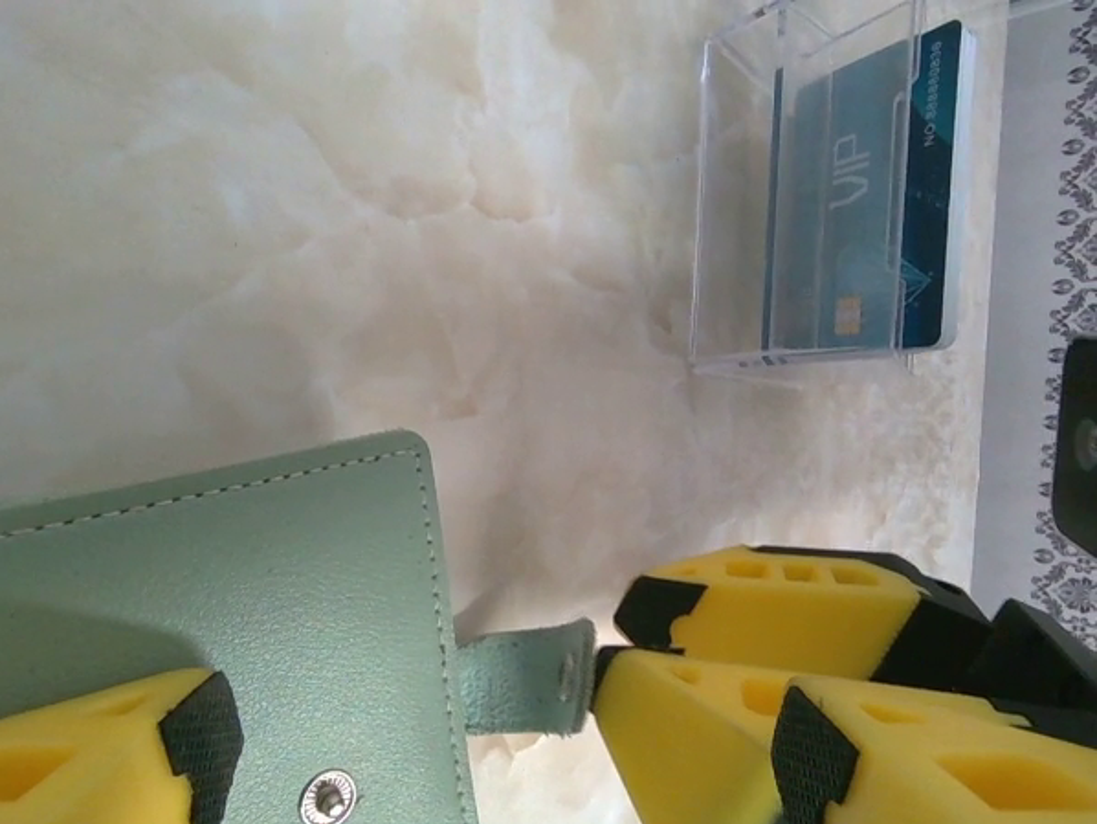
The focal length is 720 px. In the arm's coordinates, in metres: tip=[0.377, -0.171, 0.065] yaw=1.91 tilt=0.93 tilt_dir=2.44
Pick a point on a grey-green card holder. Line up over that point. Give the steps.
Grey-green card holder: pixel (200, 608)
Spot straight below the gripper: (371, 663)
Offset right in the image ≈ -0.026 m
Offset up in the image ≈ 0.013 m
Image right, in the arm's axes = (cos(yaw), sin(yaw)) = (cos(1.91), sin(1.91)) = (-0.333, 0.943)
Image up, in the arm's axes = (-sin(yaw), cos(yaw)) = (-0.943, -0.333)
Move = offset right × image right + offset up × image up = -0.026 × (-0.333, 0.943) + 0.013 × (-0.943, -0.333) = (-0.004, -0.029) m
Target = tip + move = (0.377, -0.171) + (-0.004, -0.029) = (0.373, -0.200) m
Distance to move = √((-0.004)² + (-0.029)²) = 0.029 m
Lined up before the move (within 0.02 m)? 0.029 ≥ 0.02, so no
